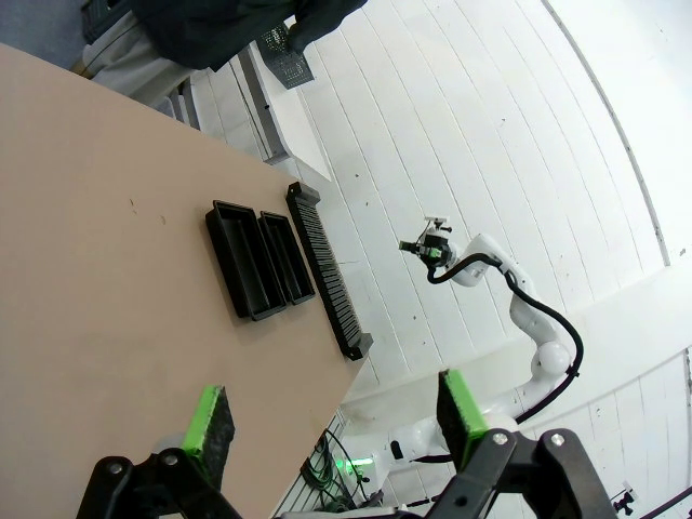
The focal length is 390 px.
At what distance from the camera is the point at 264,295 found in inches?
25.99

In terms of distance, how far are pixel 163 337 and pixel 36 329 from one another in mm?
161

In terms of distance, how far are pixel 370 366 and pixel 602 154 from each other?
6.045ft

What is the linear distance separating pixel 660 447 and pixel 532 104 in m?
2.305

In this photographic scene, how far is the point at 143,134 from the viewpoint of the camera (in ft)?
1.536

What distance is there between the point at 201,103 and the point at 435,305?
2.121 m

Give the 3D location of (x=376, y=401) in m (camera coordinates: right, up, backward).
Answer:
(0.186, -0.787, -2.145)

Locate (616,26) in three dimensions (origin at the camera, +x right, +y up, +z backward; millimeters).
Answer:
(1767, 1543, -1736)

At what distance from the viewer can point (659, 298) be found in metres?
1.704

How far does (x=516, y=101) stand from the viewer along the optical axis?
6.489ft

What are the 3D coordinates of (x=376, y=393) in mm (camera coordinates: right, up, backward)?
(185, -735, -2147)

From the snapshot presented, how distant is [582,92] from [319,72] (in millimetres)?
1616

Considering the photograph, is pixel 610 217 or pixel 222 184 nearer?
pixel 222 184

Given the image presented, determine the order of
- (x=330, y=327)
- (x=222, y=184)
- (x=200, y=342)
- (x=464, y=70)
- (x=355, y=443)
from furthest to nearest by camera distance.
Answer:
(x=464, y=70)
(x=355, y=443)
(x=330, y=327)
(x=222, y=184)
(x=200, y=342)

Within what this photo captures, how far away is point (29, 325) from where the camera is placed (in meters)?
0.231

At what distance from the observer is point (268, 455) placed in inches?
19.03

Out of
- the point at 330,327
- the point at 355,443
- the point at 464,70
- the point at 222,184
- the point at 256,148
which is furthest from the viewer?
the point at 256,148

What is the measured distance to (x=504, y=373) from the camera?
6.455 ft

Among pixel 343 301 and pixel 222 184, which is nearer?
pixel 222 184

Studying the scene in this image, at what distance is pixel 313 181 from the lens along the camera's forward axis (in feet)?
5.294

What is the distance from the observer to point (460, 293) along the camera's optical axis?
2.048 metres

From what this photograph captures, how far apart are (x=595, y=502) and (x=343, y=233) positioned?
2.146 metres

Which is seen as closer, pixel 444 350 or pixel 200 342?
pixel 200 342
